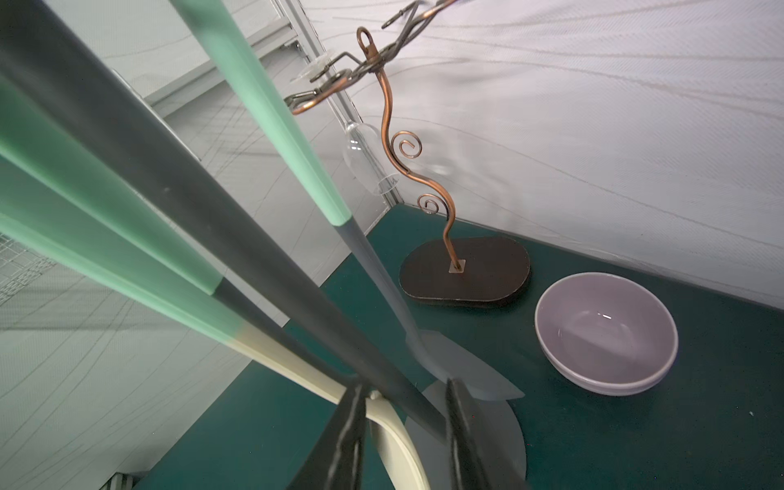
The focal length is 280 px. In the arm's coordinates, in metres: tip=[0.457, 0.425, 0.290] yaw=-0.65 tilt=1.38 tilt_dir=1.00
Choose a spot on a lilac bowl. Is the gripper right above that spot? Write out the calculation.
Lilac bowl: pixel (606, 335)
Going straight down, the gripper lands: below the image
Gap right in the image ≈ 0.142 m
Gap up in the image ≈ 0.138 m
Image right, in the arm's axes = (cos(yaw), sin(yaw)) = (cos(-0.65), sin(-0.65)) = (0.796, -0.605)
Image up, in the arm's axes = (-sin(yaw), cos(yaw)) = (0.605, 0.796)
Move = gap right · image right + gap up · image up = 0.142 · (0.796, -0.605) + 0.138 · (0.605, 0.796) = (0.197, 0.024) m
Goal = tip + move = (0.457, 0.425) + (0.197, 0.024) = (0.654, 0.449) m
Length of the move = √(0.197² + 0.024²) = 0.198 m
Lined up (within 0.02 m)? 0.198 ≥ 0.02, so no
